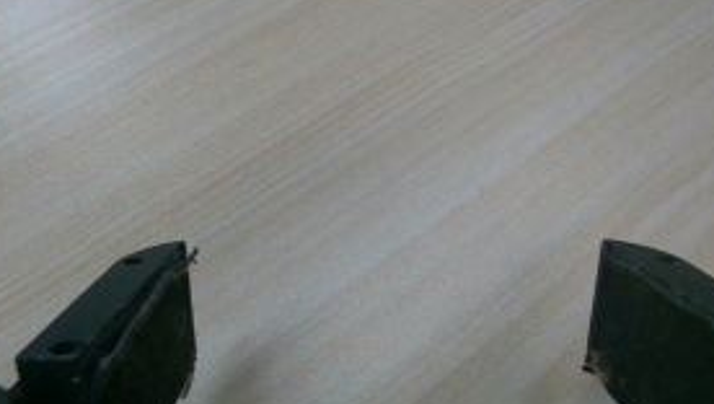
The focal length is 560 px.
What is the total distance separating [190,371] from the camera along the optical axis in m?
0.108

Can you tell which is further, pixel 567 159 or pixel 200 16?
pixel 200 16

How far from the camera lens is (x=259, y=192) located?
0.134 meters

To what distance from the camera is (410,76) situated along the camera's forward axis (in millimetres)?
155

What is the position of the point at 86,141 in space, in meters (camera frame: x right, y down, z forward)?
(-0.069, -0.015, 0.142)

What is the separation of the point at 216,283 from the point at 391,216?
43 millimetres

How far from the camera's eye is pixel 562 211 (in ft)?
0.436

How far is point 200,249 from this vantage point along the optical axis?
12.6cm

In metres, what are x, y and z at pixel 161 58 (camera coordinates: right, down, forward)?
(-0.055, -0.040, 0.157)

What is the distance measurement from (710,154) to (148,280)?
0.136 m

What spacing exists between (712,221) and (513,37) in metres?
0.071

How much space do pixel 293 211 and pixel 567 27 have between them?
0.098m

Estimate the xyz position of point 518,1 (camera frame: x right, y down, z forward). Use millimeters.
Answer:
(48, -60, 171)

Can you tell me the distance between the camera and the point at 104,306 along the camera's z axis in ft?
0.234

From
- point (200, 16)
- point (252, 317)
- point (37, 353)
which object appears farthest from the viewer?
point (200, 16)

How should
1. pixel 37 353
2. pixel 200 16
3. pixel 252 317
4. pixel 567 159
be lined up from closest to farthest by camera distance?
1. pixel 37 353
2. pixel 252 317
3. pixel 567 159
4. pixel 200 16

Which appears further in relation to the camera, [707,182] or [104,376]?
[707,182]

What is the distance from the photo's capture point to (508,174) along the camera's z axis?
0.452ft

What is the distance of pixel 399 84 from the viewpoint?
0.153 m

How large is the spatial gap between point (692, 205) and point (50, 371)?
0.137m

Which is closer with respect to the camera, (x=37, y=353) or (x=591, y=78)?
(x=37, y=353)

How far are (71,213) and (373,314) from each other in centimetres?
7.5

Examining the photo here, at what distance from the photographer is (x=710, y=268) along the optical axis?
0.125 m
